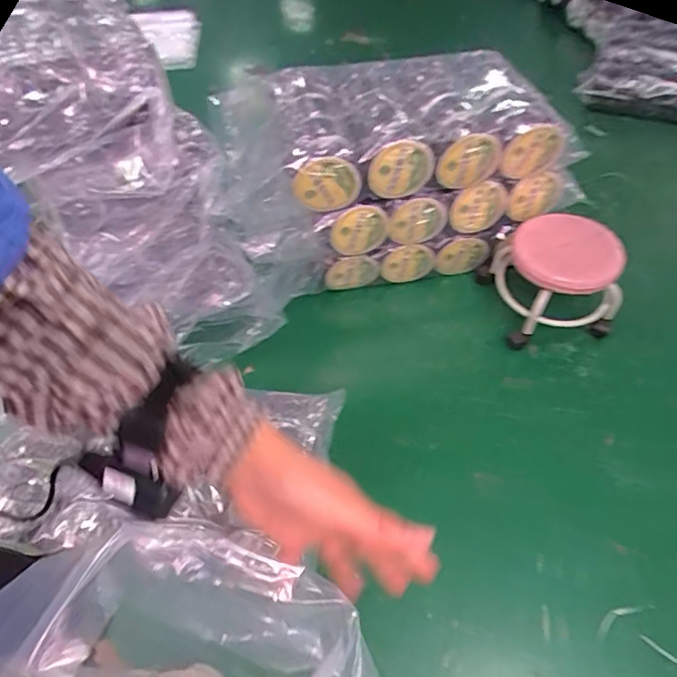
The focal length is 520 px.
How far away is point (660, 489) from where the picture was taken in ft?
3.812

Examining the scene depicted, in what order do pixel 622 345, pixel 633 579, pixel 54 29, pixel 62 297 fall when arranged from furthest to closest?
pixel 622 345, pixel 54 29, pixel 633 579, pixel 62 297

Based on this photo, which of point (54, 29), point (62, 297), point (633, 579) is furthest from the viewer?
point (54, 29)

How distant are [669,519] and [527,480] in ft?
0.971

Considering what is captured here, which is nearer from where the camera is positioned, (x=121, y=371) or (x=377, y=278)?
(x=121, y=371)

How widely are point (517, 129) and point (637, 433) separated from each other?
29.88 inches

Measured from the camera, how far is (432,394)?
4.380ft

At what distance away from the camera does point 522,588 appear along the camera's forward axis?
1066 mm

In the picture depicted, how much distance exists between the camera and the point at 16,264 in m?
0.309

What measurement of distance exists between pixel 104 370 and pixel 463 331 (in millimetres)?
1158

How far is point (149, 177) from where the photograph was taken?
3.772ft

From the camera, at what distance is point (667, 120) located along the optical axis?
6.714 ft

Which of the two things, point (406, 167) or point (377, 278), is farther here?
point (377, 278)

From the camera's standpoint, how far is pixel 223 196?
125.2 centimetres

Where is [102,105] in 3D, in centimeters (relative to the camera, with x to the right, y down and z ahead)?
(-48.4, -47.6, 106.7)

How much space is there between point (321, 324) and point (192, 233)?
1.445 ft

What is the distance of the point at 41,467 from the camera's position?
106.2cm

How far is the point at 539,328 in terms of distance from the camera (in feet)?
4.499

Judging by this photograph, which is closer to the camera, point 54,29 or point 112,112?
point 112,112

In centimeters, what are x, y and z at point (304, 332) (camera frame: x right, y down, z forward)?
(-9.9, -1.7, 149.4)

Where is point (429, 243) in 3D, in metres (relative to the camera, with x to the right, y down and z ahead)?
(0.248, -0.260, 1.425)

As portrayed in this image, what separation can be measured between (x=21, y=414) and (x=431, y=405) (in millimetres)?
1091
